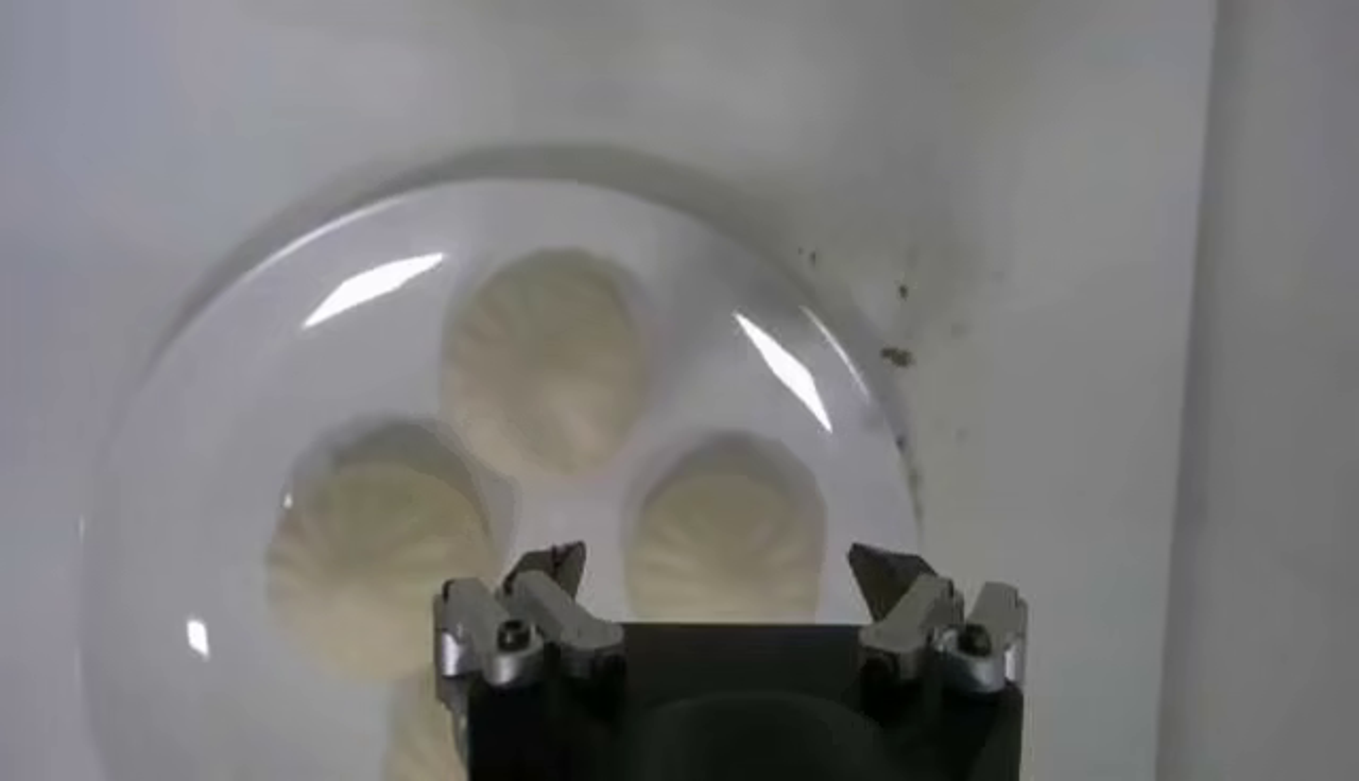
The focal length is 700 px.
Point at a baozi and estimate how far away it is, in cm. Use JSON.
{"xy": [540, 385], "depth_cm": 27.9}
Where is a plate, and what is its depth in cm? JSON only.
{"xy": [255, 383], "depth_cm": 25.8}
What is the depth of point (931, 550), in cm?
31.7
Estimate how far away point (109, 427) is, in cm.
26.5
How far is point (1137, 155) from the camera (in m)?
0.328
